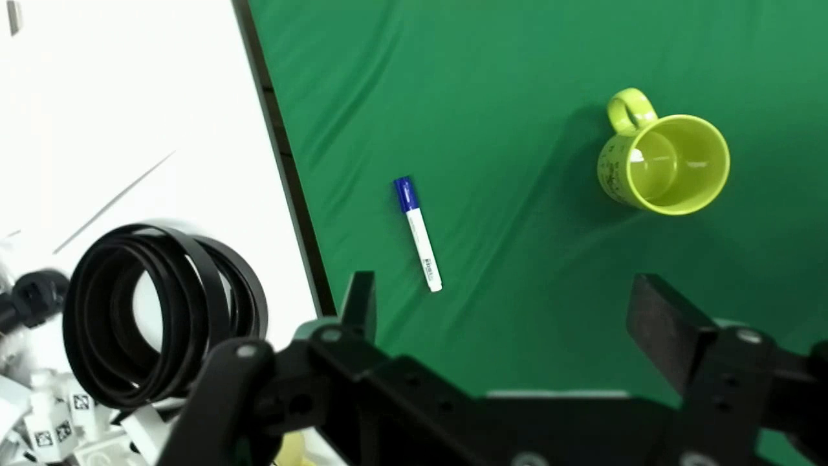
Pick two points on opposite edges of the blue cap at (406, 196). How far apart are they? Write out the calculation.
Physical size ≈ 3.7 cm
Opposite edges: (400, 177), (411, 210)
Size in the image = √((411 − 400)² + (210 − 177)²) = 35 px
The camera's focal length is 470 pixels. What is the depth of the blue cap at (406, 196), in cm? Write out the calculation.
Depth = focal length × physical size ÷ size in the image = 470 × 3.7 ÷ 35 = 49.7 cm
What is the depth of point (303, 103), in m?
0.522
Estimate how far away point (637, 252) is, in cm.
51.3
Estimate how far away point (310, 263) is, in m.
0.589
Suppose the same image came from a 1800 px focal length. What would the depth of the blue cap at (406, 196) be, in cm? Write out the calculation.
Depth = focal length × physical size ÷ size in the image = 1800 × 3.7 ÷ 35 = 190.3 cm
